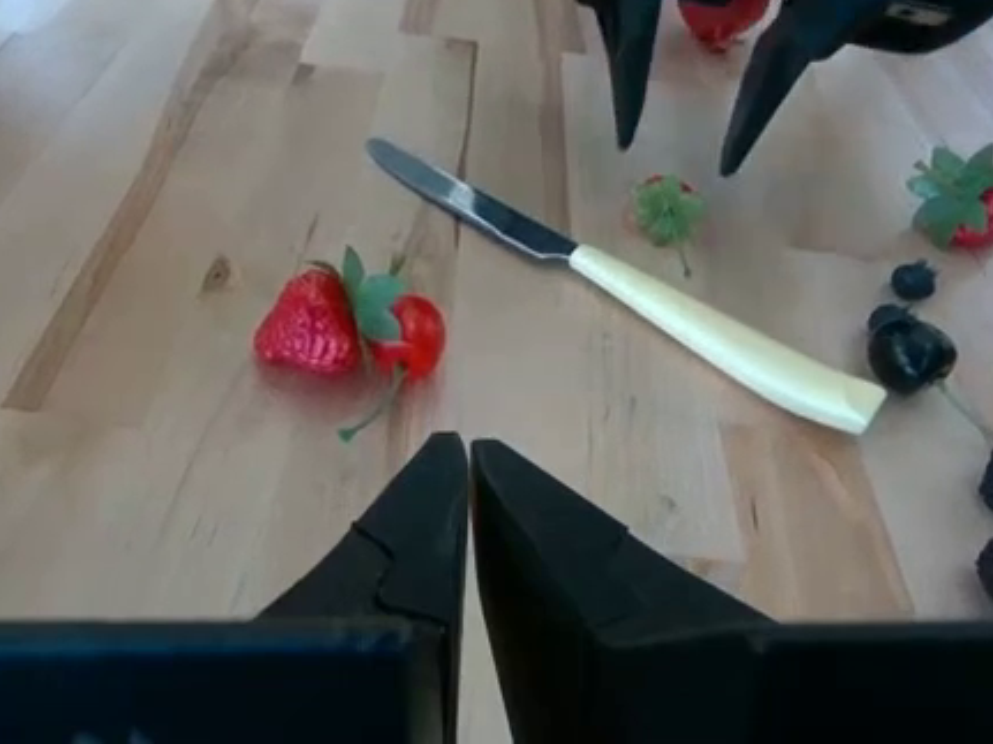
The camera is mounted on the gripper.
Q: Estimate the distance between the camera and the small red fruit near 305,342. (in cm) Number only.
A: 22.4
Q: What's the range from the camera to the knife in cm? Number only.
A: 22.9
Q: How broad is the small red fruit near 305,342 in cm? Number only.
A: 2.8
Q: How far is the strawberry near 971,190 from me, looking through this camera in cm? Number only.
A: 29.0
